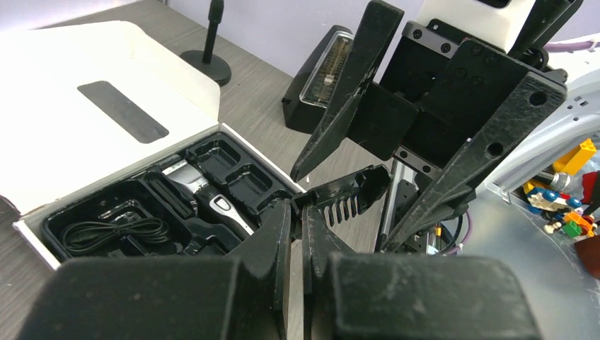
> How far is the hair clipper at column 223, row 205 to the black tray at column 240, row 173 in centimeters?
7.0 cm.
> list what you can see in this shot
An open white box with a hair clipper and a coiled black cable in a black insert, a black comb attachment in the gripper, another robot gripper, a black stand, a dark box-shaped item and a pile of colourful small parts.
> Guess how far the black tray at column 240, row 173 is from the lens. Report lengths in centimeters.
44.7 cm.
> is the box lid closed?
No, the lid is folded open.
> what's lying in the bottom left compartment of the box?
a coiled black cable
